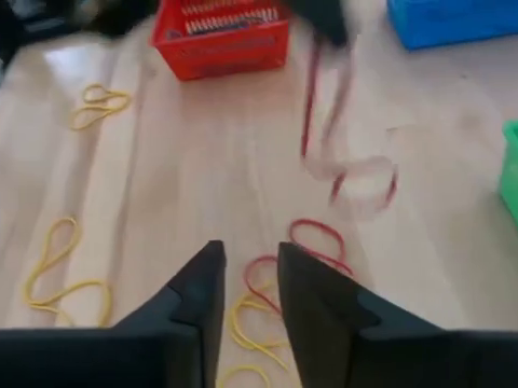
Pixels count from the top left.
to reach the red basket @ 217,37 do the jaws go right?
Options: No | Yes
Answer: No
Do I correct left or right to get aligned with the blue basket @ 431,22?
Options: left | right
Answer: right
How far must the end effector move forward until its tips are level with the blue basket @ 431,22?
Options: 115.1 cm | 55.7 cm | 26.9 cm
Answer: 26.9 cm
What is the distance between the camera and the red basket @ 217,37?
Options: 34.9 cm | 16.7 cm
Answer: 34.9 cm
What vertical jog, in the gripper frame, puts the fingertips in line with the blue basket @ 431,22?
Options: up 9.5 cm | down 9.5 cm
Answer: up 9.5 cm
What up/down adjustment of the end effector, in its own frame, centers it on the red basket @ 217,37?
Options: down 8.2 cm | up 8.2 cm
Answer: up 8.2 cm
